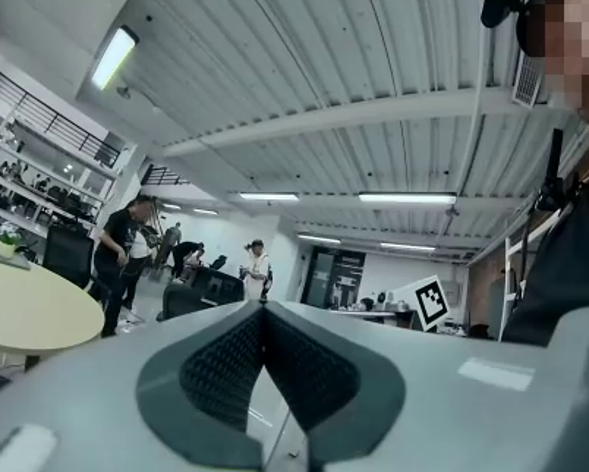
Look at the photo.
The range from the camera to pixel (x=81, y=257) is 4.8 feet.
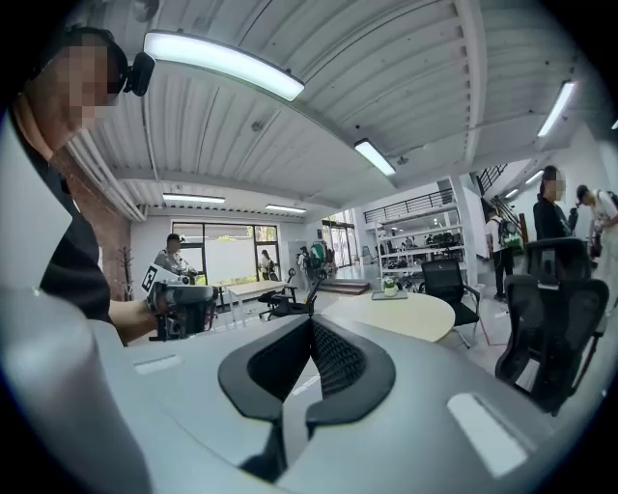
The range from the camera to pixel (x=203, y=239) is 12.5 feet.
